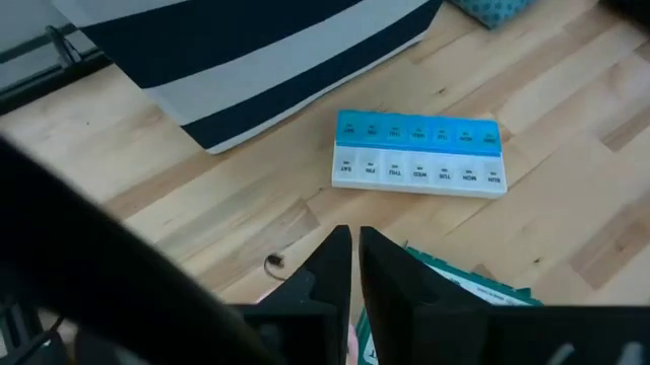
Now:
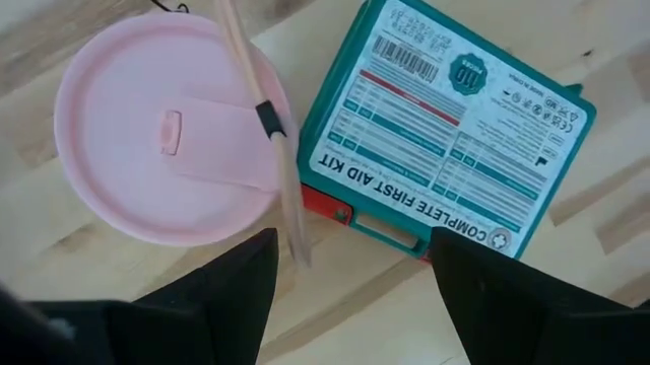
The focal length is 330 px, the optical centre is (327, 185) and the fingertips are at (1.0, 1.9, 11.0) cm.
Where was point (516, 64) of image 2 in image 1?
[480, 282]
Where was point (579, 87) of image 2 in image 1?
[528, 290]
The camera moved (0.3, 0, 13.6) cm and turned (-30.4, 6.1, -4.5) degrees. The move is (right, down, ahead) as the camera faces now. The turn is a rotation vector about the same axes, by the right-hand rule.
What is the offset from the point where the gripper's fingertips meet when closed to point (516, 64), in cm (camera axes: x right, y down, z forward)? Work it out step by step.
In image 1: (480, 282)
Lens distortion: small
With the camera's turn undone = (480, 282) rotated by (30.4, -6.1, 4.5) degrees = (435, 112)
Shift in x = 435 - 516 = -81 px
Pixels from centre = 435 - 327 = 108 px
Depth = (focal length * move right - pixels from centre * move ahead) / shift = (330 * 0.3 - 108 * 13.6) / (-81) = (99 - 1468.8) / (-81) = -1369.8 / (-81) = 16.9 cm
Right of the camera: about 9.8 cm
Down from the camera: about -6.3 cm
Offset = (right, down, depth) - fingertips = (9.8, -6.3, 16.9) - (1.0, 1.9, 11.0) = (8.8, -8.2, 5.9) cm
Between the fingers? no
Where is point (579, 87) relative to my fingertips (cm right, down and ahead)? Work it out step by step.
In image 1: (528, 290)
Lens distortion: small
With the camera's turn undone = (528, 290) rotated by (30.4, -6.1, 4.5) degrees = (475, 123)
Shift in x = 475 - 579 = -104 px
Pixels from centre = 475 - 327 = 148 px
Depth = (focal length * move right - pixels from centre * move ahead) / shift = (330 * 0.3 - 148 * 13.6) / (-104) = (99 - 2012.8) / (-104) = -1913.8 / (-104) = 18.4 cm
Right of the camera: about 14.3 cm
Down from the camera: about -5.6 cm
Offset = (right, down, depth) - fingertips = (14.3, -5.6, 18.4) - (1.0, 1.9, 11.0) = (13.3, -7.5, 7.4) cm
Between the fingers? no
